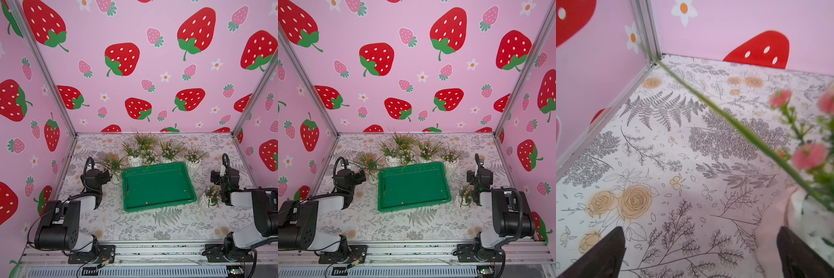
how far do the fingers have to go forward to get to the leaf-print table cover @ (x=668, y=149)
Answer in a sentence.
Only counting the approach direction, the leaf-print table cover @ (x=668, y=149) is forward of the fingertip plane by 136 mm.
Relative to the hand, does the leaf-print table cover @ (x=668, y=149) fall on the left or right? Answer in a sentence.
For alignment with the leaf-print table cover @ (x=668, y=149), the direction of travel is left.
